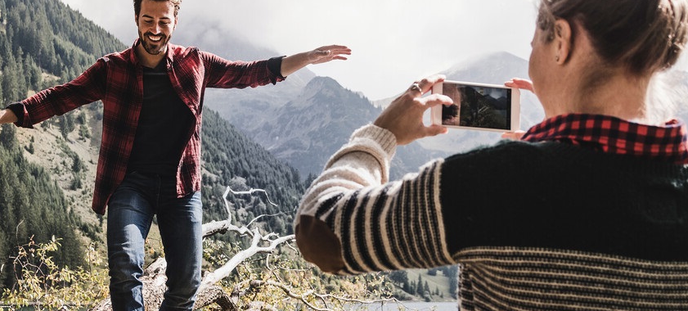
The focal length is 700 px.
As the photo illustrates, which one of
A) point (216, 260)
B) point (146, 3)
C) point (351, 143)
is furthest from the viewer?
point (216, 260)

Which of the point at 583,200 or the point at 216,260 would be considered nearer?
the point at 583,200

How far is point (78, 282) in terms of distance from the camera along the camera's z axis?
10.9 m

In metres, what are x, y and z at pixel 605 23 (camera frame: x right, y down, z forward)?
(0.47, -0.24, 1.34)

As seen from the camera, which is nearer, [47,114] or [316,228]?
[316,228]

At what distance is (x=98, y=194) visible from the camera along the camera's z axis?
4069 millimetres

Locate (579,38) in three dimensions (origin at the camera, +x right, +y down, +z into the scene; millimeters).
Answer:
(431, -217, 1367)

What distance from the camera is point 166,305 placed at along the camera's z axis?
14.1ft

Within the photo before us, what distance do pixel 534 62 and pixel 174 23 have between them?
3115 millimetres

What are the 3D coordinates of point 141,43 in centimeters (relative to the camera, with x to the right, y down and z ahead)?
(-121, -67, 410)

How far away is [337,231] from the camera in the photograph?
1.26 metres

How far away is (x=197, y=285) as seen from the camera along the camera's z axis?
4.28 metres

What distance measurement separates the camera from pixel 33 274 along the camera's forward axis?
400 inches

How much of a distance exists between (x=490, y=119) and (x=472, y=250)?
0.68 metres

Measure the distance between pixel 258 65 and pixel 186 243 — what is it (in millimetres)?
1249

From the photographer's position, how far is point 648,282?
1266 mm

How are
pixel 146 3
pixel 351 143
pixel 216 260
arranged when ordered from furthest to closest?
pixel 216 260
pixel 146 3
pixel 351 143

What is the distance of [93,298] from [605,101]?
978 cm

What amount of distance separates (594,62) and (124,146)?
321 centimetres

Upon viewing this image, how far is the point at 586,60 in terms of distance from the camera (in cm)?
137

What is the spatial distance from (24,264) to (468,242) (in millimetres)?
11020

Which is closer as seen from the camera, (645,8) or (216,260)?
(645,8)

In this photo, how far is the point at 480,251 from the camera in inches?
48.5
